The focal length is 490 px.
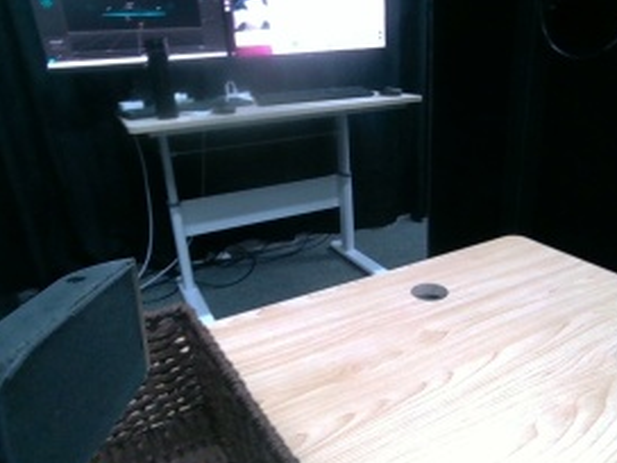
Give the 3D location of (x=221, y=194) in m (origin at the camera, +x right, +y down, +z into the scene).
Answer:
(-0.372, -0.159, 2.146)

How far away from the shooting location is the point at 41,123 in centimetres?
186.2

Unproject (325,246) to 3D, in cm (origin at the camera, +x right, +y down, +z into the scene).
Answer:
(8.5, 7.3, 239.8)

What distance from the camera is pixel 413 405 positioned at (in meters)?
0.458

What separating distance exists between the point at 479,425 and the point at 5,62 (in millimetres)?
1967

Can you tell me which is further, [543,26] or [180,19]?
[180,19]

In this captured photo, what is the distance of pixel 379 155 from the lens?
243.7 cm

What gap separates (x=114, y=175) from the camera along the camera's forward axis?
6.616 ft

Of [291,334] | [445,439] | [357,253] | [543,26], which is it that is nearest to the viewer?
[445,439]

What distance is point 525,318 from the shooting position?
0.580m

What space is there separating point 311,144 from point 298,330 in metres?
1.696

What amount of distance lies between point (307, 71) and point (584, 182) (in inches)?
44.85

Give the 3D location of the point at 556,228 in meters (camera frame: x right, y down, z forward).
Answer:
(0.806, -0.011, 1.555)

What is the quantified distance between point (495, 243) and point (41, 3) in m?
1.537

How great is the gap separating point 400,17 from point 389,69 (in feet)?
0.937

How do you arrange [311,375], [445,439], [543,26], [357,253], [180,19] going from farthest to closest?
1. [357,253]
2. [180,19]
3. [543,26]
4. [311,375]
5. [445,439]

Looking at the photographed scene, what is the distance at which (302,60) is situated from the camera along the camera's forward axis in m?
1.997

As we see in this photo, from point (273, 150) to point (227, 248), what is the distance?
52.0 cm

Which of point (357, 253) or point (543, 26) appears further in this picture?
point (357, 253)

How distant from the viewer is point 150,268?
2.120 metres

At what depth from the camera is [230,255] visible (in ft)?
7.602

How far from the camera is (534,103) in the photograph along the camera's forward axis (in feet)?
4.928

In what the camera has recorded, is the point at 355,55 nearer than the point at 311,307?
No
